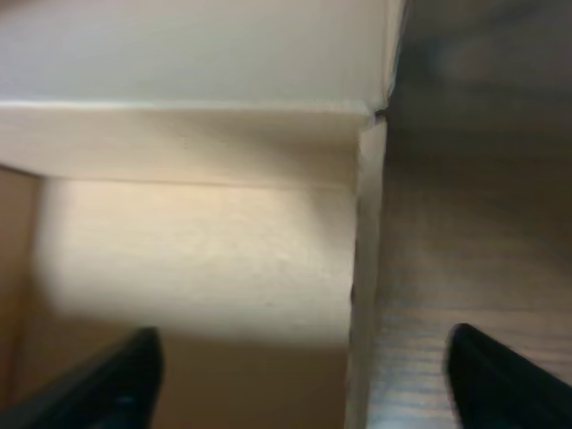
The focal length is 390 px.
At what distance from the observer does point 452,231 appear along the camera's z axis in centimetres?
17.8

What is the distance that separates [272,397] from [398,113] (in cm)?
15.1

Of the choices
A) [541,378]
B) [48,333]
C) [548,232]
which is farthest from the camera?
[48,333]

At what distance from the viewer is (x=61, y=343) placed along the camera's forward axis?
212mm

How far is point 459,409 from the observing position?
8.5cm

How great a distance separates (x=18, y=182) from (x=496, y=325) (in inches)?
9.72

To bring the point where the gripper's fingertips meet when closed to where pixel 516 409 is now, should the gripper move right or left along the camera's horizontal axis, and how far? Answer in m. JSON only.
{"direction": "right", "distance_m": 0.035}

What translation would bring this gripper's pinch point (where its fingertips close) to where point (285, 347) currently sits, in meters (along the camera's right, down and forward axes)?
(-0.004, 0.030, 0.092)

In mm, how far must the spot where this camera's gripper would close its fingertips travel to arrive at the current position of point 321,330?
94

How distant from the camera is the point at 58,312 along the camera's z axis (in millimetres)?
214

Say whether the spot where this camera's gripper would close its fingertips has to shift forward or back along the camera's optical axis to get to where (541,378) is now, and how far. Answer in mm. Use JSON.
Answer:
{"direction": "back", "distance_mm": 28}

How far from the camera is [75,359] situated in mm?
208

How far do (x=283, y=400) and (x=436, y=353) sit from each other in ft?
0.25

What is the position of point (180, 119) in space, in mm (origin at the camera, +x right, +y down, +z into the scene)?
(-30, -27, 110)

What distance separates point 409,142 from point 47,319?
0.21 metres

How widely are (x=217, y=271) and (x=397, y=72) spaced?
135mm

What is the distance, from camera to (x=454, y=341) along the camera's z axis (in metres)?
0.09

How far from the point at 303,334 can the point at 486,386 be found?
12.0 cm

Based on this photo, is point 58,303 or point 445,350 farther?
point 58,303

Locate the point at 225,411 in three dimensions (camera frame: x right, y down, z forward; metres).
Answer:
(-0.029, 0.096, 0.189)

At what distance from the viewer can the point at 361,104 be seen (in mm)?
93

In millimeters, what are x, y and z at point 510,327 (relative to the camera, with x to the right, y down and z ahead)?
(101, 51, 169)

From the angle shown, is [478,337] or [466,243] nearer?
[478,337]

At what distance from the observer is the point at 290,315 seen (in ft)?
0.62

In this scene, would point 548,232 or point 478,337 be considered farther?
point 548,232

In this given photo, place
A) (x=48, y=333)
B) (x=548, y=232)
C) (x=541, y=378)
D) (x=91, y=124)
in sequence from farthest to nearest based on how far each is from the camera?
(x=48, y=333) → (x=548, y=232) → (x=91, y=124) → (x=541, y=378)

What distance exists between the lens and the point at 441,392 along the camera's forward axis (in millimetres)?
172
